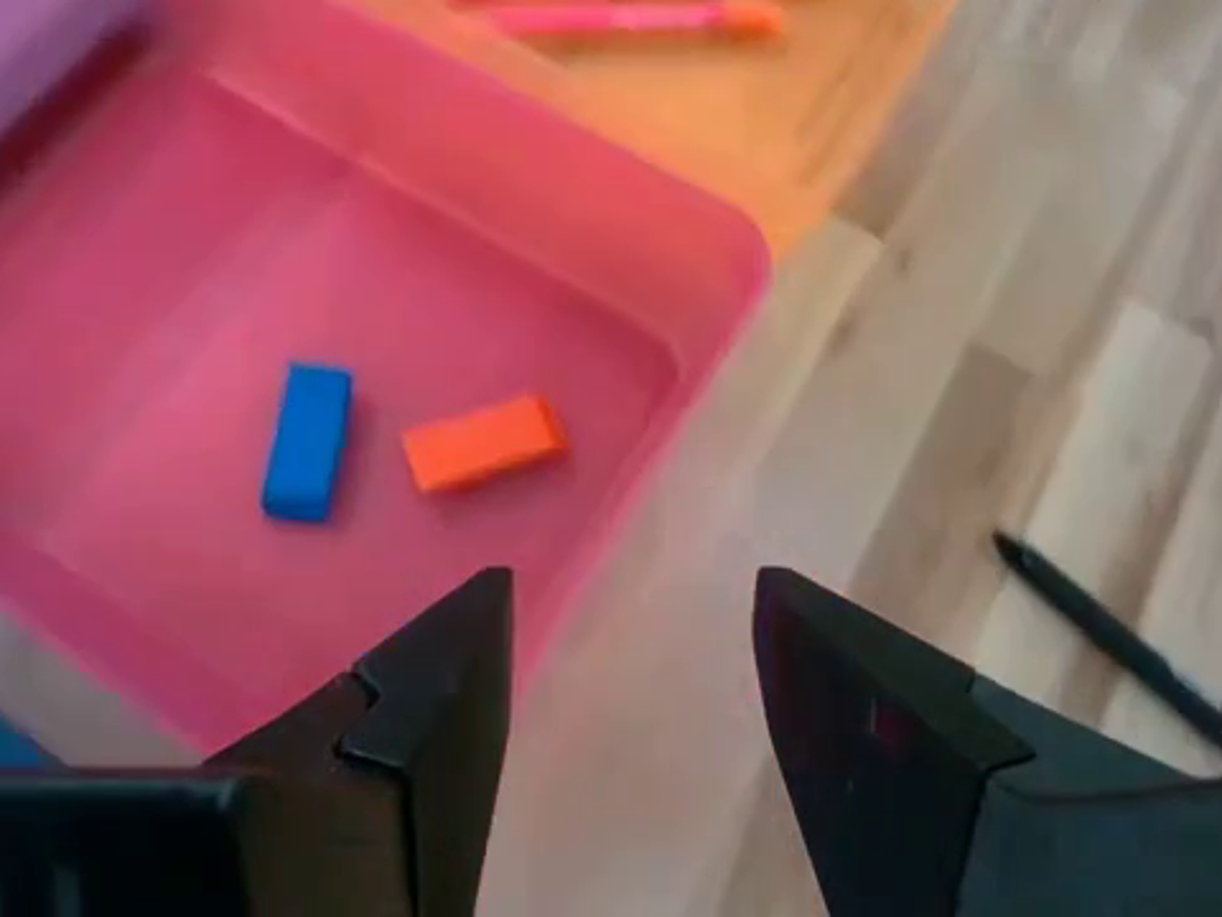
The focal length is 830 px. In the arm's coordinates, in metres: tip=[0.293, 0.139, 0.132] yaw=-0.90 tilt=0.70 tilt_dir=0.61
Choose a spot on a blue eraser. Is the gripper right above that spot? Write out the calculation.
Blue eraser: at (299, 487)
Spot straight below the gripper: (587, 697)
Offset right in the image: about -0.088 m
Offset up in the image: about 0.061 m
Image right, in the arm's axes = (cos(yaw), sin(yaw)) = (cos(-0.90), sin(-0.90)) = (0.622, -0.783)
Image up, in the arm's axes = (-sin(yaw), cos(yaw)) = (0.783, 0.622)
Move = offset right * image right + offset up * image up = -0.088 * (0.622, -0.783) + 0.061 * (0.783, 0.622) = (-0.007, 0.107) m
New position = tip + move = (0.293, 0.139) + (-0.007, 0.107) = (0.286, 0.246) m
Distance to move = sqrt((-0.007)^2 + 0.107^2) = 0.107 m
Lined up (within 0.02 m)? 0.107 >= 0.02, so no
